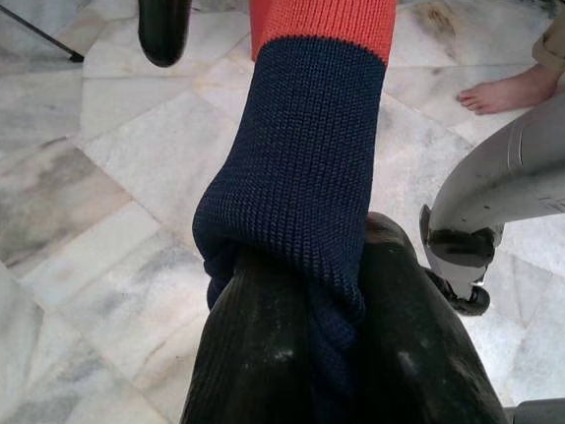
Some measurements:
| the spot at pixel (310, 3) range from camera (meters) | 0.080 |
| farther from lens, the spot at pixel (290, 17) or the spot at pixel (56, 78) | spot at pixel (56, 78) |
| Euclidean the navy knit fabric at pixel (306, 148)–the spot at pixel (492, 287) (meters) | 0.857 |
